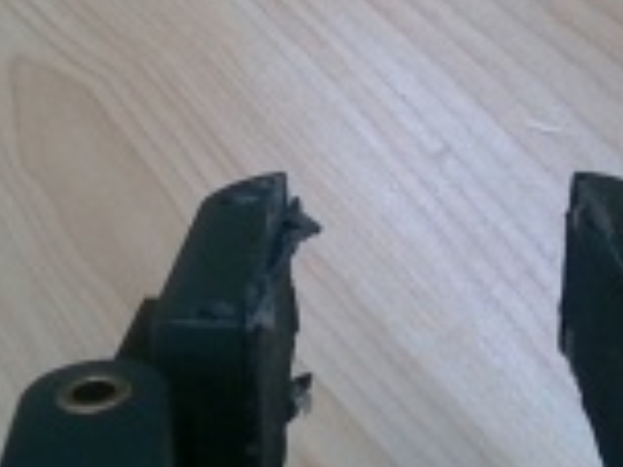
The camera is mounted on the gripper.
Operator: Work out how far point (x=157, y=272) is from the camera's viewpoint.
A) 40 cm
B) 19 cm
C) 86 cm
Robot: B)
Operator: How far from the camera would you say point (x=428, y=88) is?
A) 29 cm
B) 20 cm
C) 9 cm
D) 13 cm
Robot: B)
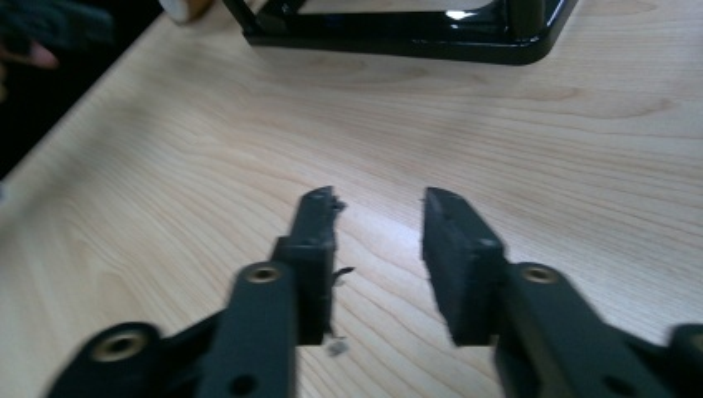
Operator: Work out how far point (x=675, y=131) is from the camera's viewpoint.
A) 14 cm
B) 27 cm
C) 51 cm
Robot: A)
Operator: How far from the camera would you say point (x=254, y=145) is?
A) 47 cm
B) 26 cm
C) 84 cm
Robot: B)
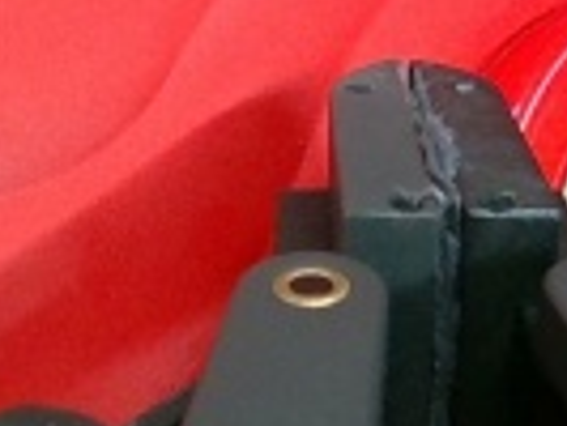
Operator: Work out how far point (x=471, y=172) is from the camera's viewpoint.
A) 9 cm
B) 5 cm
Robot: A)
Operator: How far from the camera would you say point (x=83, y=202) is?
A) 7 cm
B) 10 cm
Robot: B)
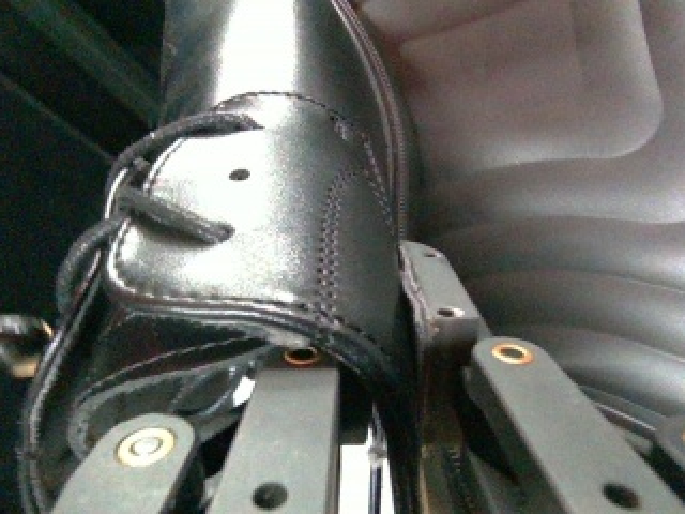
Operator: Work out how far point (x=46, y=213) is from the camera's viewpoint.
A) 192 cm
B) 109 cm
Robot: B)
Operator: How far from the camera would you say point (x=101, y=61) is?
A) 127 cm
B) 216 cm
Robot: A)
